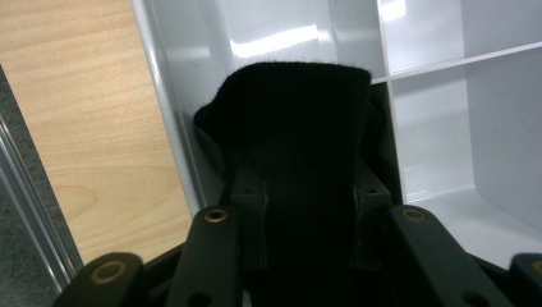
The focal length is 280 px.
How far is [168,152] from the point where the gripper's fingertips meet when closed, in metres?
0.072

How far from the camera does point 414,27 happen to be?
13.2 centimetres

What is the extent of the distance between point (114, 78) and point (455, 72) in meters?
0.169

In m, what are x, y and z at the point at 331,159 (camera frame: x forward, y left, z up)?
(0.079, -0.017, -0.002)

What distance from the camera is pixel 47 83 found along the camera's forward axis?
0.138 metres

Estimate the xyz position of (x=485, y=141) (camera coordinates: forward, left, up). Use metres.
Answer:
(0.130, -0.101, 0.006)

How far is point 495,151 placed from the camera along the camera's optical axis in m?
0.124

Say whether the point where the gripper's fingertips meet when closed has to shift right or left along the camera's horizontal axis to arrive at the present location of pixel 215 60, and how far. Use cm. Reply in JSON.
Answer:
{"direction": "left", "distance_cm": 3.6}

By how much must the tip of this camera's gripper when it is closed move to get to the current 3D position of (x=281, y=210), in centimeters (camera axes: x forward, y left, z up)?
(-3.1, 0.6, -0.9)

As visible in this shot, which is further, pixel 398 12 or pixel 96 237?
pixel 96 237

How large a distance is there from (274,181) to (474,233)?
0.320ft

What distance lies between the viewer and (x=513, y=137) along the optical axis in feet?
0.373

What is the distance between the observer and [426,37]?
0.435 ft

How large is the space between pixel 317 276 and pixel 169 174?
0.317ft

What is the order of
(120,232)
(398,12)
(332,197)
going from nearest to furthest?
(332,197)
(398,12)
(120,232)

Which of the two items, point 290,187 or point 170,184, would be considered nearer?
point 290,187

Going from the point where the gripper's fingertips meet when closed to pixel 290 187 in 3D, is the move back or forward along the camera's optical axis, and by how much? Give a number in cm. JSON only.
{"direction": "back", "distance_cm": 3.2}

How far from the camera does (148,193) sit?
0.151m

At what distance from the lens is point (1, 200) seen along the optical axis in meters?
0.800

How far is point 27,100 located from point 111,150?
4.7 cm

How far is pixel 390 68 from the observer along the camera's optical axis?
136 mm

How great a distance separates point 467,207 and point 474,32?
82 millimetres

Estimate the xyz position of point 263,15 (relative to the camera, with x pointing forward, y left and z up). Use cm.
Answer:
(13.1, 0.4, 6.5)

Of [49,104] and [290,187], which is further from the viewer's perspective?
[49,104]

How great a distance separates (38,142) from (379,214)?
6.60 inches

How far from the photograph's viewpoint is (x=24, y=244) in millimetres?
833

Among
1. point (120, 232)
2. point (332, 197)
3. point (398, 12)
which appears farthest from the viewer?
point (120, 232)
